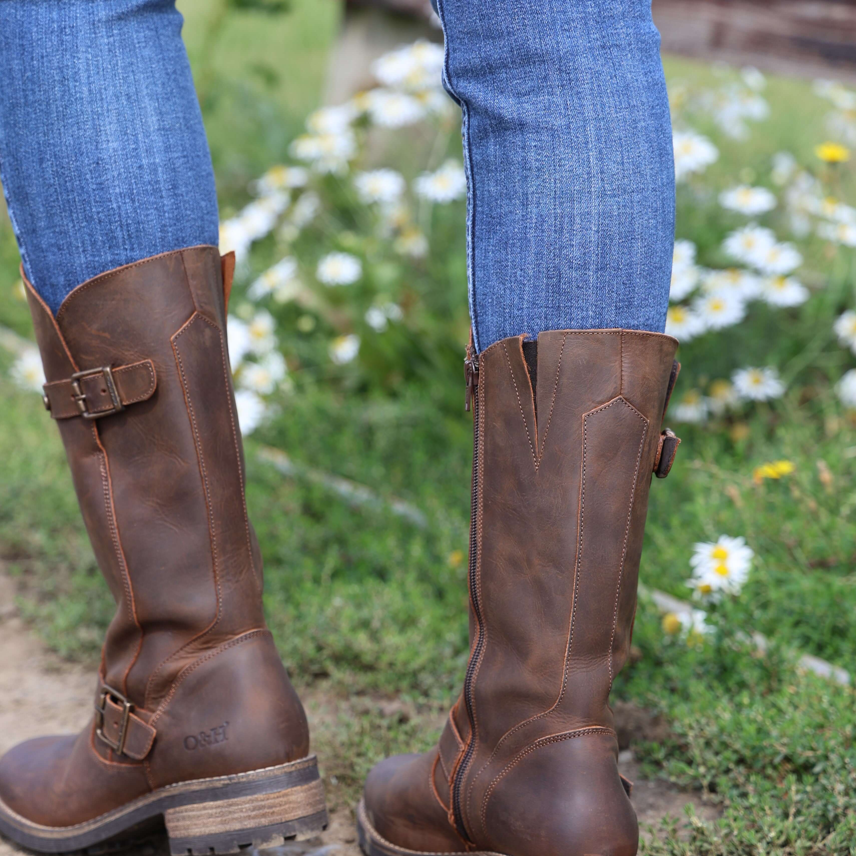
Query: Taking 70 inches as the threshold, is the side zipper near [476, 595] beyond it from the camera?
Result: No.
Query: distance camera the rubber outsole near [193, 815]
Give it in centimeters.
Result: 97.2 centimeters.
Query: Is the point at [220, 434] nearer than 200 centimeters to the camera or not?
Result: Yes.
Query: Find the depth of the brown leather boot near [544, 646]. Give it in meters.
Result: 0.930 meters.
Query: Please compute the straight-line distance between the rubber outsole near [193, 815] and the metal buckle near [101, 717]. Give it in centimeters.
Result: 10.0 centimeters.
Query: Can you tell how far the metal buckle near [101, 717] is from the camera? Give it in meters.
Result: 1.025 meters.
